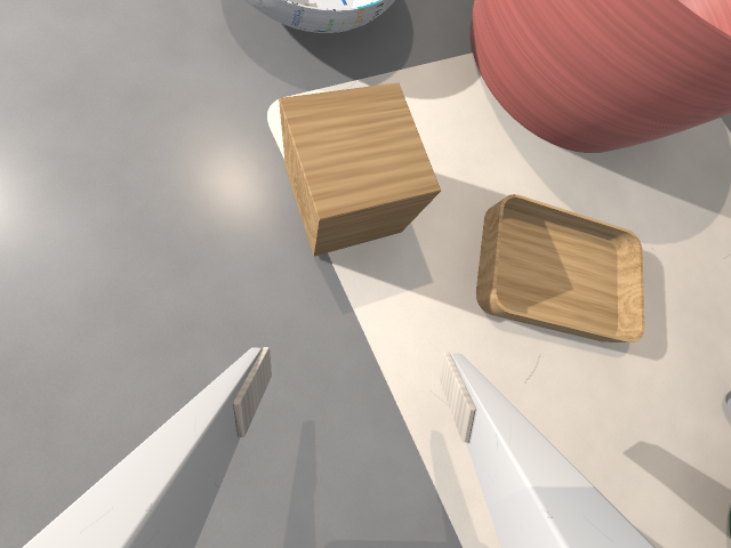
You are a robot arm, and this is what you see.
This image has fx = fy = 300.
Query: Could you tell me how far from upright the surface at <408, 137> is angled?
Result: 90°
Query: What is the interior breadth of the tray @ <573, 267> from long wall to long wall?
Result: 6.7 cm
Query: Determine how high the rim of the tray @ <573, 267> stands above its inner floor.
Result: 1.4 cm
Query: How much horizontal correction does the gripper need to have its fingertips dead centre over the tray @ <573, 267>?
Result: 14.4 cm
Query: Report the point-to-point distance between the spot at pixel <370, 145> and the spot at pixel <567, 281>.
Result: 15.3 cm
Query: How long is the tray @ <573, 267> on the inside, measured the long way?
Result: 9.7 cm
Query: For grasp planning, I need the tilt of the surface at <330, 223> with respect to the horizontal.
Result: 89°
